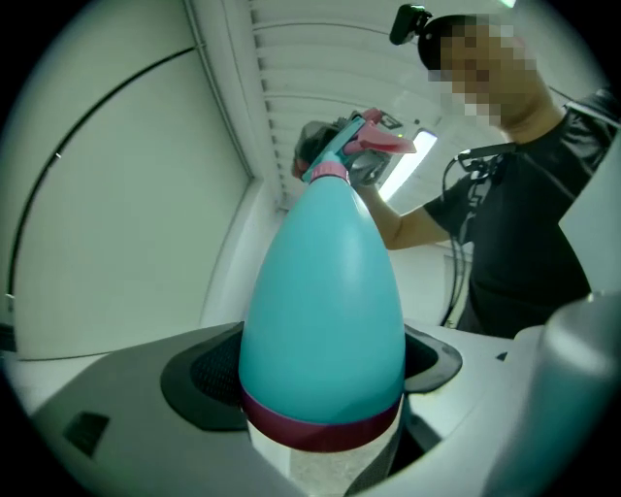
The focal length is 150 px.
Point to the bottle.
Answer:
(320, 292)

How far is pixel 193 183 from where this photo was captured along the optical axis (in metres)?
1.049

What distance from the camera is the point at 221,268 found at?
169.9 centimetres

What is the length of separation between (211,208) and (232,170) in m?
0.557

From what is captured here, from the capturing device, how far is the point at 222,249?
5.767ft

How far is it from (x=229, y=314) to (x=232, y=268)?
0.747 m

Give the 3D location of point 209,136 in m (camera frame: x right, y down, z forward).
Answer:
(-1.004, -1.076, 1.004)

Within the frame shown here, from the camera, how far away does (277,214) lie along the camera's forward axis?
302.6cm

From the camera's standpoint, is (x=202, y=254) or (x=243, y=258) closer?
(x=202, y=254)

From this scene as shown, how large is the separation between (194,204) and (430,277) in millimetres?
4065

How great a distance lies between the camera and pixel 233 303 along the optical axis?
1.955 metres

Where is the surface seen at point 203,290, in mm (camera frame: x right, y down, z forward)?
(-1360, 501, 1503)

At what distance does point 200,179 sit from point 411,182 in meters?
2.433

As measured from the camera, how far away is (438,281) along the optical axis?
2653mm

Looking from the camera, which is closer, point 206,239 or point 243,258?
point 206,239

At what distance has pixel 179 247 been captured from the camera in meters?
1.070

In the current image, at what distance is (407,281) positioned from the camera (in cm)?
263.3

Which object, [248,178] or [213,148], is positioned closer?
[213,148]
